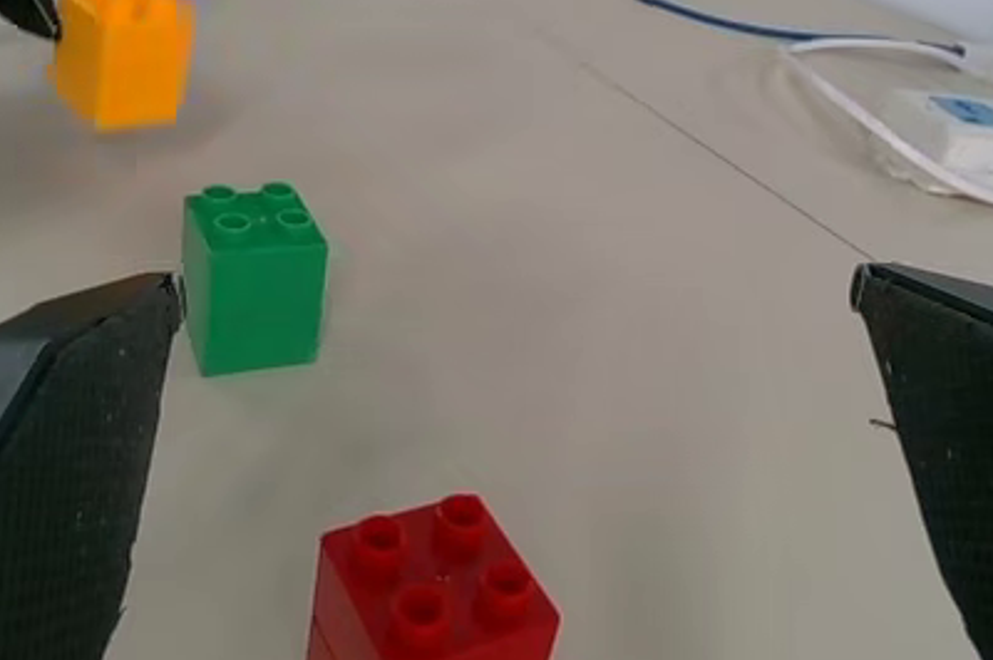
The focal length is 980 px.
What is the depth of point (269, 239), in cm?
25.5
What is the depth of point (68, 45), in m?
0.327
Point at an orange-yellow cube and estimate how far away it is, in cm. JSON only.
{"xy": [122, 60], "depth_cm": 31.8}
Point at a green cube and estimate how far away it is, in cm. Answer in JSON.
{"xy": [254, 241], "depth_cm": 25.3}
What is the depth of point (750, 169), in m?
0.452
